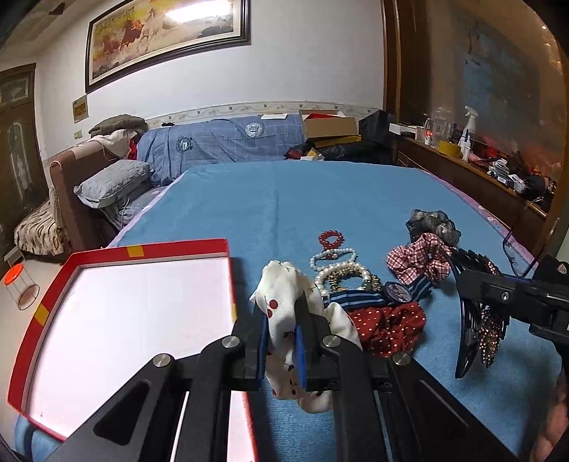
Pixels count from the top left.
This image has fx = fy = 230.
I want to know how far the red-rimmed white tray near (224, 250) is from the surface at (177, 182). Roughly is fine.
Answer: 15 in
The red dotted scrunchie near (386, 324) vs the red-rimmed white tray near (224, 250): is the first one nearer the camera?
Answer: yes
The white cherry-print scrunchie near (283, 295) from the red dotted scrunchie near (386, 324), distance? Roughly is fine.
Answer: 5 in
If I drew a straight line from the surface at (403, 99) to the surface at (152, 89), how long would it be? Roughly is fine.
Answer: 83 in
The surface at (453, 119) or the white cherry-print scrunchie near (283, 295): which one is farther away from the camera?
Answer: the surface at (453, 119)
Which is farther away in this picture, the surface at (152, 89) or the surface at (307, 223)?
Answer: the surface at (152, 89)
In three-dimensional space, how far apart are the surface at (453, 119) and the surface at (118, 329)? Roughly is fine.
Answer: 59 in
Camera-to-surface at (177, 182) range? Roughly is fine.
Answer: 22 in
